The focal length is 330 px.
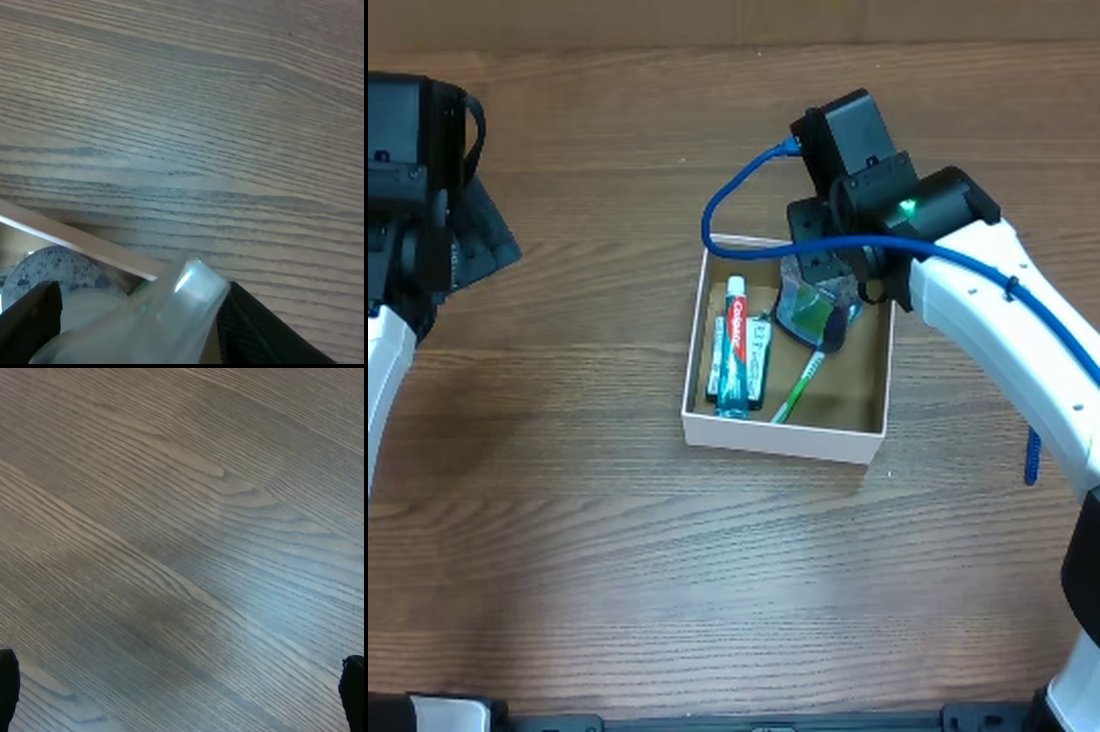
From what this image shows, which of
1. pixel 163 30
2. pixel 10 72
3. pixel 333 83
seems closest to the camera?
pixel 10 72

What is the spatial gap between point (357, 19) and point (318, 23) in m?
0.034

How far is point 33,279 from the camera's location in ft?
0.508

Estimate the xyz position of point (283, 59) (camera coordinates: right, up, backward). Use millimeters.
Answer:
(81, 99, -279)

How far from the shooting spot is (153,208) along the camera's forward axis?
243 mm

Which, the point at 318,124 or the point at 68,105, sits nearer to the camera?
the point at 68,105

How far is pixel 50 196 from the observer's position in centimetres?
22.8

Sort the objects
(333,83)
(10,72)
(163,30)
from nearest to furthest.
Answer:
(10,72)
(163,30)
(333,83)

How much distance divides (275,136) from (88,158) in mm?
146

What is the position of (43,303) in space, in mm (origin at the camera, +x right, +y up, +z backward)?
(-35, -31, -79)

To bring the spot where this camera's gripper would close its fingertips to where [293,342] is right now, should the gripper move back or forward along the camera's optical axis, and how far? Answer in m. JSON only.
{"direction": "back", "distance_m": 0.029}

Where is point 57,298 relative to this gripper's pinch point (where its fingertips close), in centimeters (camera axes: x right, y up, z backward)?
(-2.3, -0.1, 0.0)

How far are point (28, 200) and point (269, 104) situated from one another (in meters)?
0.200

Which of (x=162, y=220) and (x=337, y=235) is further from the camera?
(x=337, y=235)

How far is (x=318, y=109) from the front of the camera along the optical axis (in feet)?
0.917

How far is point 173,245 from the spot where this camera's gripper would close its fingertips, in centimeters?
15.0

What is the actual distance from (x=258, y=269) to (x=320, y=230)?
0.188 ft

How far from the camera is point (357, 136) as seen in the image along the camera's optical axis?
0.284 meters

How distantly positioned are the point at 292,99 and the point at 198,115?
0.078 metres

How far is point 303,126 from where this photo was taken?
0.903ft

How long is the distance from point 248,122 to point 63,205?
0.155 meters

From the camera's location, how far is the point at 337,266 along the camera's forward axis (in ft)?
0.879

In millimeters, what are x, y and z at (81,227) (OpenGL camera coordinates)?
(-73, -33, -231)

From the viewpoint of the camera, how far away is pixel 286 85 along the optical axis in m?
0.276

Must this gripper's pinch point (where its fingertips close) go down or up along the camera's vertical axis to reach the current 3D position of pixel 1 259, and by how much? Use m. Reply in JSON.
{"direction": "down", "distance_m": 0.020}

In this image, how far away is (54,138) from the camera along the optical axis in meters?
0.233

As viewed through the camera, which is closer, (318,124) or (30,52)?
(30,52)
